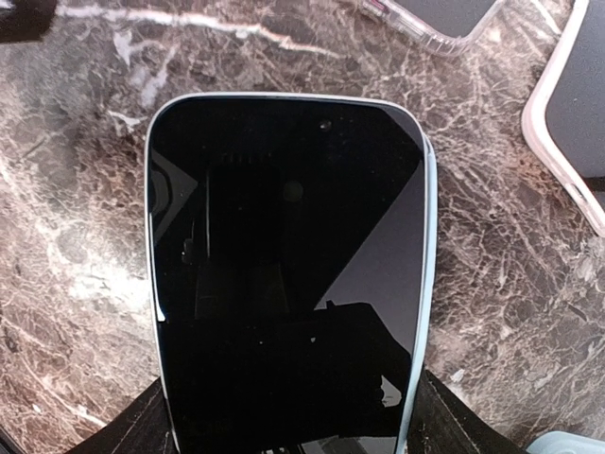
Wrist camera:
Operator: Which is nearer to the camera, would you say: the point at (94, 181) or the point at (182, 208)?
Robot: the point at (182, 208)
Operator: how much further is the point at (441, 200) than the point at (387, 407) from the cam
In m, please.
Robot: 0.021 meters
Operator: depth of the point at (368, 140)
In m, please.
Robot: 0.080 meters
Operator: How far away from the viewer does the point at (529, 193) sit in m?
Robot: 0.102 meters
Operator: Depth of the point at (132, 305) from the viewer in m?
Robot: 0.104 meters
